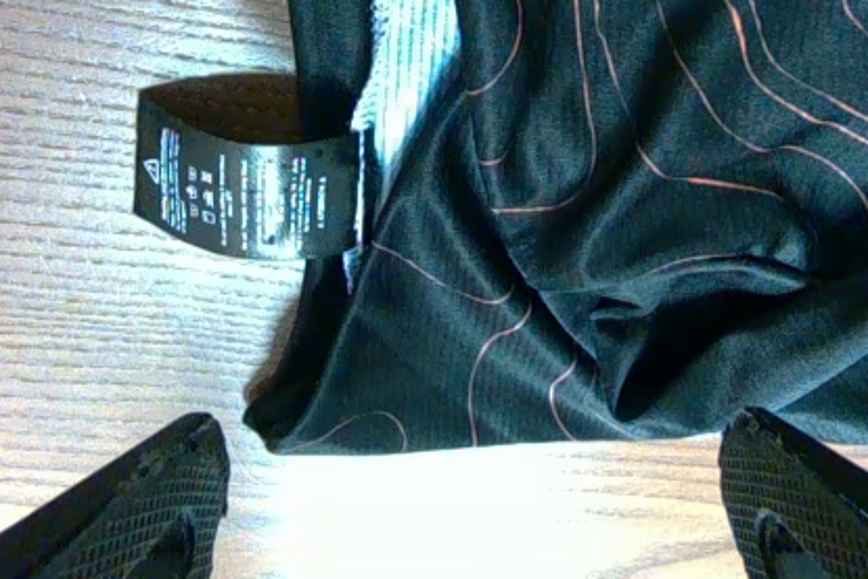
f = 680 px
The gripper tips — how far from the label at pixel <254, 172>?
(A) 0.05 m
(B) 0.04 m
(C) 0.07 m
(D) 0.10 m
Answer: (C)
